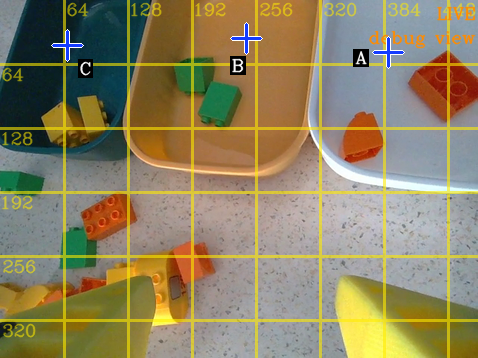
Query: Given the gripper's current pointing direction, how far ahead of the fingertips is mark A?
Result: 232 mm
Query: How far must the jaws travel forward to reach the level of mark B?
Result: 287 mm
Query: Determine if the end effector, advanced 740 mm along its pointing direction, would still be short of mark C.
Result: no
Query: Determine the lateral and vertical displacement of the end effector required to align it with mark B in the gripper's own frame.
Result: right by 5 mm, then up by 73 mm
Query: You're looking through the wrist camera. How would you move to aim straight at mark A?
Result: right by 138 mm, then up by 61 mm
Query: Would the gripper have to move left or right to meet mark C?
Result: left
